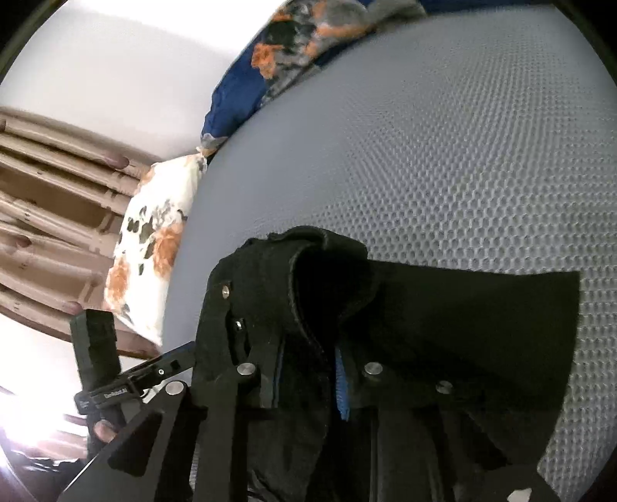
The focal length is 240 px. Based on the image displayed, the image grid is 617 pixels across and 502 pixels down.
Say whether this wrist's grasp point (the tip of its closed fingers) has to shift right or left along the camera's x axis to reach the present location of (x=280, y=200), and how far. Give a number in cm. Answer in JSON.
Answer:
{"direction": "left", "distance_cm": 3.0}

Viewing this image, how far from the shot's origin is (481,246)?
0.095 meters

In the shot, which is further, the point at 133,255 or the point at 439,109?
the point at 133,255

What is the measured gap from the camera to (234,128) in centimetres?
48.9

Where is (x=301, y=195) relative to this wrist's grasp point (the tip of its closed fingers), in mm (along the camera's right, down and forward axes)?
(-7, -99, 88)

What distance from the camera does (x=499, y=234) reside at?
89 mm

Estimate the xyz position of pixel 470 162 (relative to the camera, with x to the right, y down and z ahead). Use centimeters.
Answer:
(9.4, -5.8, 10.6)

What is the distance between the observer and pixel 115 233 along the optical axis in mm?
799

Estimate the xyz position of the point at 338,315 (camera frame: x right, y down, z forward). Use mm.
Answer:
(14, 24, 107)

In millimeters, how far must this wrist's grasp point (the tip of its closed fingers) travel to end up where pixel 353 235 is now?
70

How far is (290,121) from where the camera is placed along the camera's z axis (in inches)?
11.52

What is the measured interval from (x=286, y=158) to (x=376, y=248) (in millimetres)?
178

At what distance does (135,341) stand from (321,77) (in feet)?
3.999

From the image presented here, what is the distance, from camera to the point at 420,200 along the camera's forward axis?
0.128 m

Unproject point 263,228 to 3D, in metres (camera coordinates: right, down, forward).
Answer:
(-0.048, -0.037, 0.251)

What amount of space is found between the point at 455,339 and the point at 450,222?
0.199 feet

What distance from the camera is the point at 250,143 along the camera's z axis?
383mm

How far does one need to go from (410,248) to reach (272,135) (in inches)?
11.37

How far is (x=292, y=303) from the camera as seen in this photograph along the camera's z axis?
100mm

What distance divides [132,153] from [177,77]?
580 millimetres

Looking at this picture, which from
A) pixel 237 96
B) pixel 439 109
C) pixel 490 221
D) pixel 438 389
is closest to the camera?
pixel 438 389

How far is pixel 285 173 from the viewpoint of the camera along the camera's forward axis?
25.3cm

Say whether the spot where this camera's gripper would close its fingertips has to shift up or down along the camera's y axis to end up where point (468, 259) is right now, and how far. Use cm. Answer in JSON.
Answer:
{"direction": "up", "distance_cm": 3.8}

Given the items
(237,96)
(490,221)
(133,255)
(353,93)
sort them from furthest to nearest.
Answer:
1. (133,255)
2. (237,96)
3. (353,93)
4. (490,221)

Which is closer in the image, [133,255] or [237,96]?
[237,96]

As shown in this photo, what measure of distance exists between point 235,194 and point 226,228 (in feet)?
0.190
